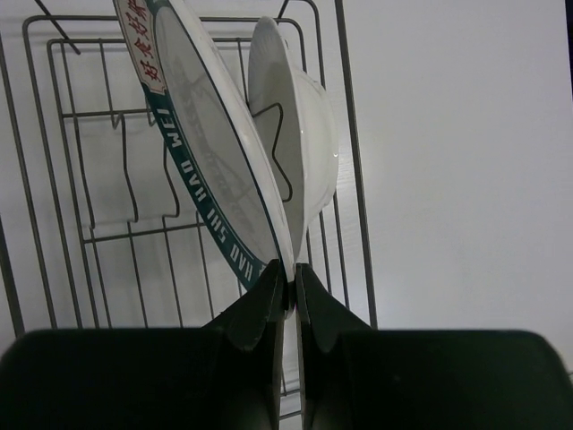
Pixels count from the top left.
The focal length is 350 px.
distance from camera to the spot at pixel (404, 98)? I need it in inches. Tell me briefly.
Estimated at 16.2 inches.
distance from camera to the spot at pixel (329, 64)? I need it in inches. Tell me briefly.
Estimated at 15.1 inches.
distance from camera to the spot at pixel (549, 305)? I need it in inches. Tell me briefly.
Estimated at 19.4 inches.
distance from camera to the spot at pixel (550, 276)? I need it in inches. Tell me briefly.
Estimated at 19.3 inches.
